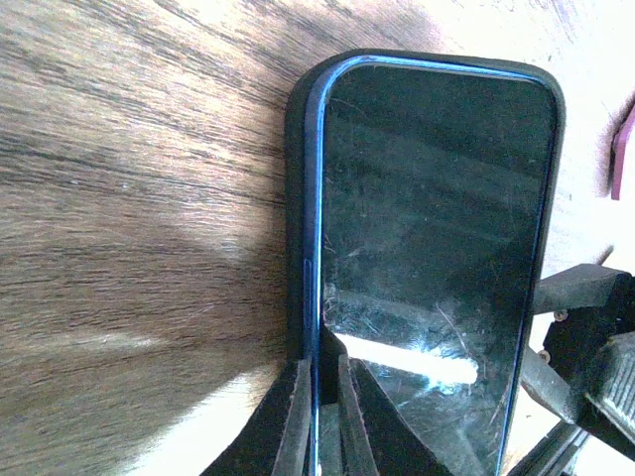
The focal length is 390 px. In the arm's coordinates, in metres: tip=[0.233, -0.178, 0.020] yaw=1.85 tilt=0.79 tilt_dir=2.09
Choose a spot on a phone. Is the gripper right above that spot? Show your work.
Phone: at (422, 156)
Where the gripper would land: (321, 381)
Offset right in the image ≈ 0.031 m
Offset up in the image ≈ 0.054 m
Image right, in the arm's axes = (cos(yaw), sin(yaw)) = (cos(1.85), sin(1.85)) = (-0.276, 0.961)
Image up, in the arm's axes = (-sin(yaw), cos(yaw)) = (-0.961, -0.276)
Move = offset right × image right + offset up × image up = 0.031 × (-0.276, 0.961) + 0.054 × (-0.961, -0.276) = (-0.060, 0.015) m
New position = tip + move = (0.233, -0.178) + (-0.060, 0.015) = (0.173, -0.163) m
Length of the move = √((-0.060)² + 0.015²) = 0.062 m
Lined up (within 0.02 m)? 0.062 ≥ 0.02, so no
